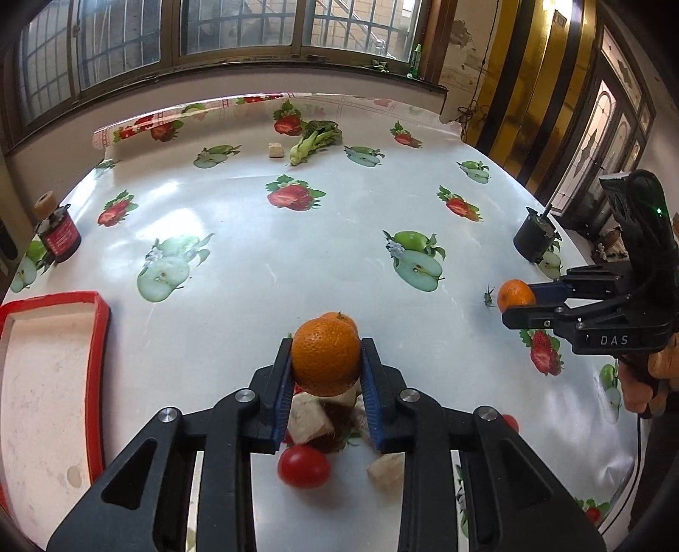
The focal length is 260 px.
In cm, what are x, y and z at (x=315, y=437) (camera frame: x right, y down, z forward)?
(-0.7, 9.7, 13.8)

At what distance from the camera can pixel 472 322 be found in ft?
0.760

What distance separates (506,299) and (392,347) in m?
0.103

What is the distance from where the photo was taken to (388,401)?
3.04 inches

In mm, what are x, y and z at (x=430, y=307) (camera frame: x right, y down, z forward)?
(101, 28, 238)

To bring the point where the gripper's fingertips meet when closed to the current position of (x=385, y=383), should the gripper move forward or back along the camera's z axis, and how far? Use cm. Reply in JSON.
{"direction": "back", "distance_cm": 4.4}

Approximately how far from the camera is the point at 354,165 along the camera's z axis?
0.401m

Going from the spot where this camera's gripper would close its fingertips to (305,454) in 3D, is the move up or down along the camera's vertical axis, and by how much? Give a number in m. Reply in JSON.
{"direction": "down", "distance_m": 0.067}

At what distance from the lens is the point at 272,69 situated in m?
0.879

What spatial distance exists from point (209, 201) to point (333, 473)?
1.058 feet

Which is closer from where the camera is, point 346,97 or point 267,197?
point 267,197

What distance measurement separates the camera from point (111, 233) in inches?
9.98

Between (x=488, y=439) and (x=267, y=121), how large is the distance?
1.870ft

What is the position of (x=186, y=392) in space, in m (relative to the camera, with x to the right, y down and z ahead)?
(-0.104, 0.085, 0.162)

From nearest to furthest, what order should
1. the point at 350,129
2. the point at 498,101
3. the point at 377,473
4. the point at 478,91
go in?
the point at 377,473 → the point at 350,129 → the point at 498,101 → the point at 478,91

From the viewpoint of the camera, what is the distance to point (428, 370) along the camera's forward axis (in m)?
0.197

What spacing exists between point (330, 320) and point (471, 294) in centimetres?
21.3

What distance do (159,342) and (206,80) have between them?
4.023 ft

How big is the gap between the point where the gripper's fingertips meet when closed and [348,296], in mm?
108

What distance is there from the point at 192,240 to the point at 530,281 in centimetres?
43.5

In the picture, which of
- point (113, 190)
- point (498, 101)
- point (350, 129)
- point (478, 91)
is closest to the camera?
point (113, 190)

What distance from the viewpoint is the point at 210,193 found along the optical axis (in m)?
0.315

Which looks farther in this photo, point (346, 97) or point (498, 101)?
point (498, 101)

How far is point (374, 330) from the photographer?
8.51 inches

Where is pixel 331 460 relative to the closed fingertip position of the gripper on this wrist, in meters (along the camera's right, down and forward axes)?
(0.004, 0.089, 0.016)

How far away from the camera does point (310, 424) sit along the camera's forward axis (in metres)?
0.139

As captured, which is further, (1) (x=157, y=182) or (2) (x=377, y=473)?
(1) (x=157, y=182)
